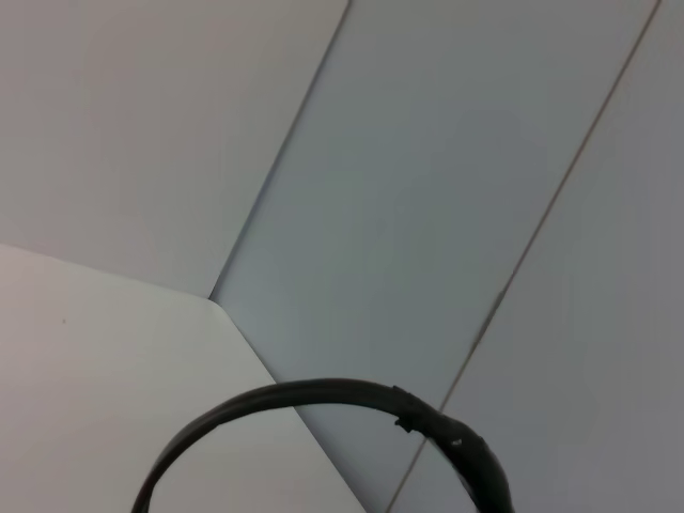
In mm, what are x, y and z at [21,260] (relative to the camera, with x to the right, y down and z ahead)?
(-321, 2, 641)

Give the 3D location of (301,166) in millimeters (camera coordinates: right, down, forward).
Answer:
(-53, -103, 724)

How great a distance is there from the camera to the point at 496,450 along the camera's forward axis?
1.467ft

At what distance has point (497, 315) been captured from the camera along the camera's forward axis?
47.3 cm

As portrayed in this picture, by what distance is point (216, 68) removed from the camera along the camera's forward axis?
68.3 cm

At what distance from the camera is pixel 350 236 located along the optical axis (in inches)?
24.71

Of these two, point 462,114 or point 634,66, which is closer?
point 634,66

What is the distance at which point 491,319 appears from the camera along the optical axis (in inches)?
18.78

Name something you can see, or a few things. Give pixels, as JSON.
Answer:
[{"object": "handle", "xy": [322, 397]}]

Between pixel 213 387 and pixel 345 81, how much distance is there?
0.347 meters

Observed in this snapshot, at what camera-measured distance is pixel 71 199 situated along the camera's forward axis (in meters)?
0.666

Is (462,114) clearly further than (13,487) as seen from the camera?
Yes

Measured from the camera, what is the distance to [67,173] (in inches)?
25.75

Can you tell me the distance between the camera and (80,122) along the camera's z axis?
0.640 m

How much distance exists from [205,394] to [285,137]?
32.7 centimetres

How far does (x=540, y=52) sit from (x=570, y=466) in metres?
0.304

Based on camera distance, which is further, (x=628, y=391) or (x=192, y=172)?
(x=192, y=172)

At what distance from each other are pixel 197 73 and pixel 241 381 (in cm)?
31.9
